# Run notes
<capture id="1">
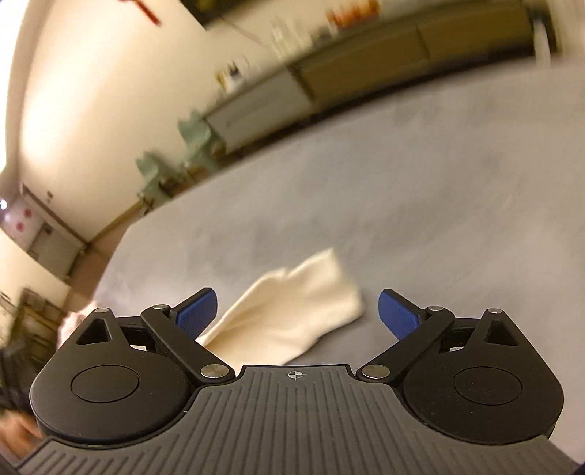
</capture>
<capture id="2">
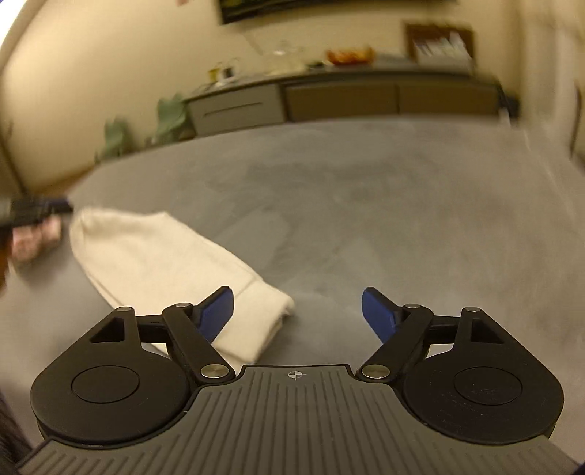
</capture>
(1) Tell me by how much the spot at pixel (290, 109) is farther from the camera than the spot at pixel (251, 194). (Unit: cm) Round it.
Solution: Around 97 cm, I think.
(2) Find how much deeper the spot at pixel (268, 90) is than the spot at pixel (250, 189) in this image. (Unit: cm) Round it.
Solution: Just about 93 cm.
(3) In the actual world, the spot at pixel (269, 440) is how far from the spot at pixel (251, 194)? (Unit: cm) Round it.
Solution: Best guess: 32 cm.
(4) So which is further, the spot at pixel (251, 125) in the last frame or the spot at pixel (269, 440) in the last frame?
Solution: Looks like the spot at pixel (251, 125) in the last frame.
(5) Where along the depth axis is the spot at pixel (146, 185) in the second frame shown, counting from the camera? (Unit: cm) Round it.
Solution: Estimated at 45 cm.
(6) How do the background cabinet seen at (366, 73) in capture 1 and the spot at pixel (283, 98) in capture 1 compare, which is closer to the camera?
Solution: The background cabinet seen at (366, 73) in capture 1 is in front.
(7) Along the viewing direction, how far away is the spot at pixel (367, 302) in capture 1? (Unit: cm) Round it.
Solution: It's 18 cm away.
